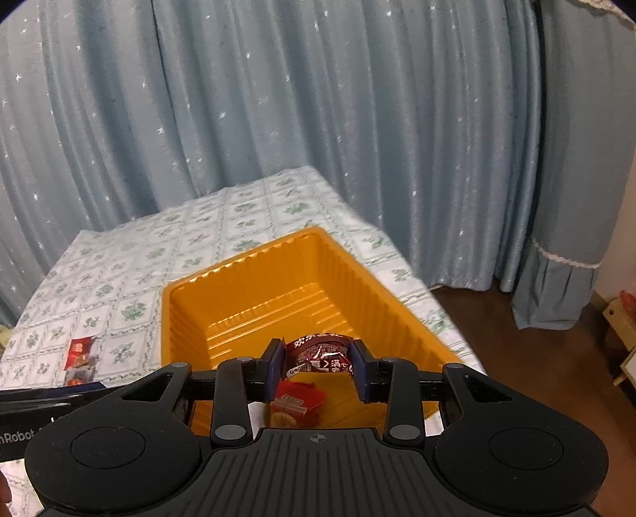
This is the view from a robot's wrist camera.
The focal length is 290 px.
[request] Which is at less depth: the surface at column 536, row 337 or the surface at column 302, row 130? Reply in plain English.
[reply] The surface at column 302, row 130 is the nearer one.
[request] How long would a straight line from the surface at column 374, row 68 to the surface at column 491, row 282 be? Reply in plain English.
[reply] About 1108 mm apart.
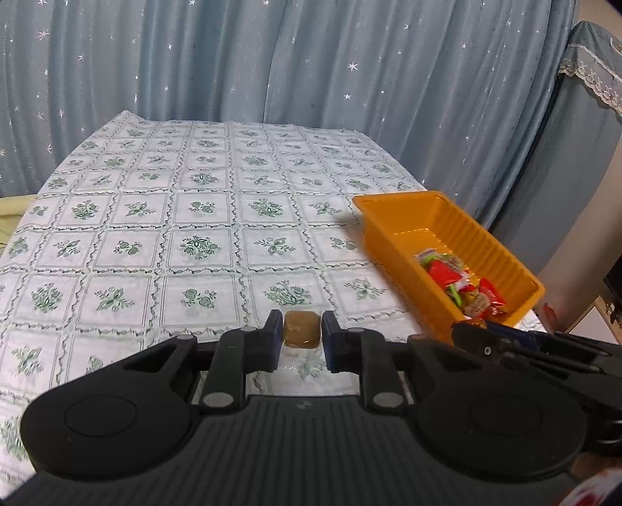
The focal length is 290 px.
[request] Which is at less depth: the surface at column 373, row 371 or the surface at column 367, row 454? Reply in plain English.
[reply] The surface at column 367, row 454 is the nearer one.
[request] How long would a straight line from the surface at column 373, row 371 to the surface at column 301, row 274 be? Reply in plain English.
[reply] About 293 mm apart.
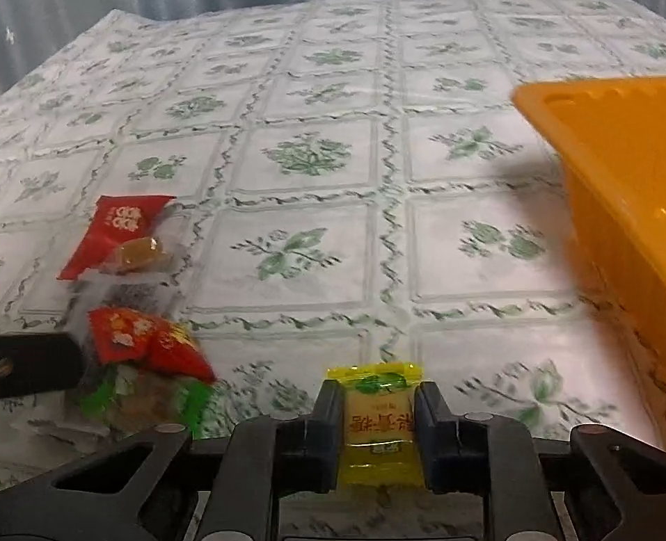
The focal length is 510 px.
[request] Which is at less depth: the surface at column 247, row 475 or the surface at column 418, row 377? Reply in plain English.
[reply] The surface at column 247, row 475 is the nearer one.
[request] How long would a straight line from the surface at column 247, row 475 to the surface at column 418, row 377 be? Reply in plain English.
[reply] About 73 mm apart.
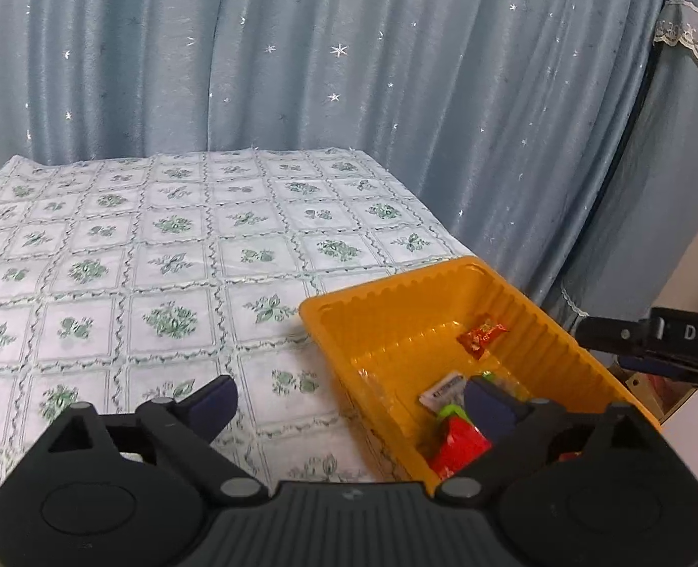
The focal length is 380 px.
[request] Which is at less depth: the surface at column 507, row 224 or the surface at column 326, row 327? Reply in plain English.
[reply] The surface at column 326, row 327 is the nearer one.
[request] How long would a straight line from the surface at column 33, row 261 to the surface at column 580, row 8 be? Reply in plain English.
[reply] About 1413 mm apart.
